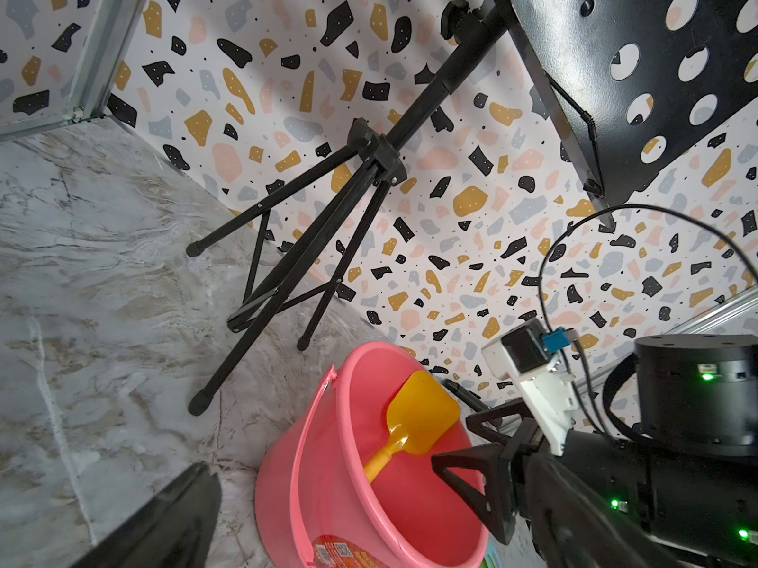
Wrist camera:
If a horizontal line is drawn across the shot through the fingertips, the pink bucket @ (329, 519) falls below it.
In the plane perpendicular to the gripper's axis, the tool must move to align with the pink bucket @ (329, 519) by 34 mm left and 171 mm down.
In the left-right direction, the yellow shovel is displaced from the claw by 59 mm right.
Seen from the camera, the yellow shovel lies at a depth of 388 mm.
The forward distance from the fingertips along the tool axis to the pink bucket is 87 mm.
